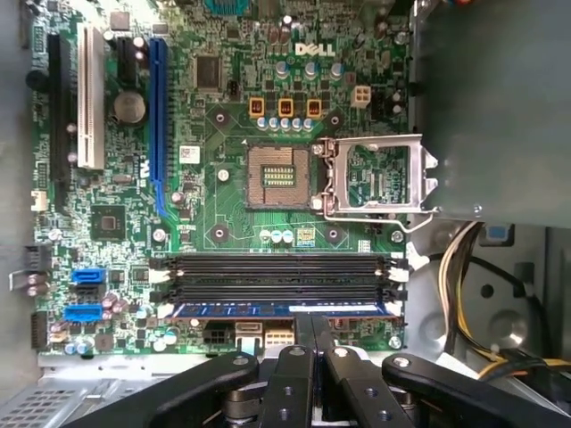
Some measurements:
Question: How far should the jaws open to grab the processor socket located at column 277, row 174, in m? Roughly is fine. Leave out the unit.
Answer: 0.04

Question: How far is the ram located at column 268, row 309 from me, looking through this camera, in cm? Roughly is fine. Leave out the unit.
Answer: 22

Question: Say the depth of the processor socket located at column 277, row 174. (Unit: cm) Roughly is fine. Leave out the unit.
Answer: 23

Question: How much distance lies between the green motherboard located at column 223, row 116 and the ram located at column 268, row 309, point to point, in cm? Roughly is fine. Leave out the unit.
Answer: 13

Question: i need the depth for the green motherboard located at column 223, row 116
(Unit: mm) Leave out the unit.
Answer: 231

